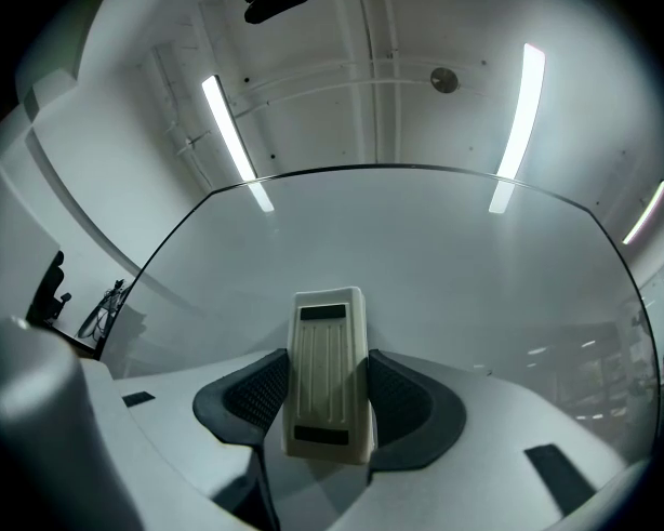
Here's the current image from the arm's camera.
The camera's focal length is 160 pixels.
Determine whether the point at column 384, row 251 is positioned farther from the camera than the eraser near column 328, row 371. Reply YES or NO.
YES.
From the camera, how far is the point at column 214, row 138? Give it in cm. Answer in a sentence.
Seen from the camera, the point at column 214, row 138 lies at a depth of 164.2 centimeters.
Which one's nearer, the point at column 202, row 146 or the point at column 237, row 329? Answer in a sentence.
The nearer to the camera, of the point at column 202, row 146 and the point at column 237, row 329, is the point at column 237, row 329.
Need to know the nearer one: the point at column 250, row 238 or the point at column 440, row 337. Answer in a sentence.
The nearer to the camera, of the point at column 250, row 238 and the point at column 440, row 337, is the point at column 440, row 337.
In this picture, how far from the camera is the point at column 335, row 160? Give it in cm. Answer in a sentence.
The point at column 335, row 160 has a depth from the camera of 196.4 centimeters.
